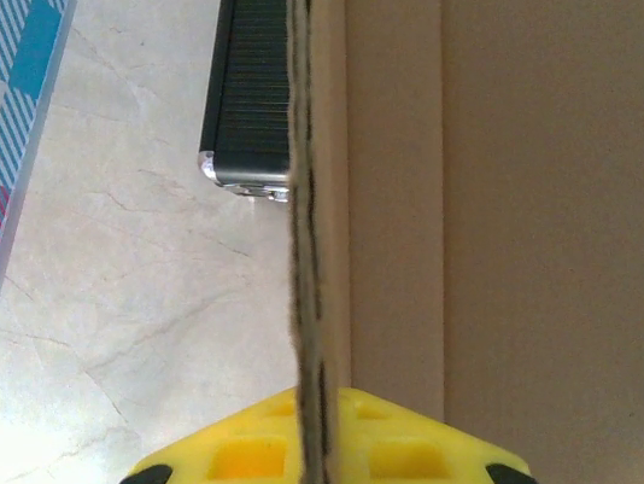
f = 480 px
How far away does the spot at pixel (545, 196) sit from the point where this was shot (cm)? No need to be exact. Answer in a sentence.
In camera coordinates, the spot at pixel (545, 196) has a depth of 23 centimeters.
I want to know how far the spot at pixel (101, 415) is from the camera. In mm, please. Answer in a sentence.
Seen from the camera, the spot at pixel (101, 415) lies at a depth of 337 millimeters.
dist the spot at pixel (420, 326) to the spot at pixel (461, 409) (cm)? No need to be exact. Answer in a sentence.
As the crow flies, the spot at pixel (420, 326) to the spot at pixel (461, 409) is 5 centimeters.
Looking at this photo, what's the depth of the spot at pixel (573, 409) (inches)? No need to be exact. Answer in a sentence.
The spot at pixel (573, 409) lies at roughly 9 inches from the camera.
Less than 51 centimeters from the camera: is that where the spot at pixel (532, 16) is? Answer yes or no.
Yes.
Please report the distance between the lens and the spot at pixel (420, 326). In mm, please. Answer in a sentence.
Relative to the camera, the spot at pixel (420, 326) sits at a depth of 241 millimeters.
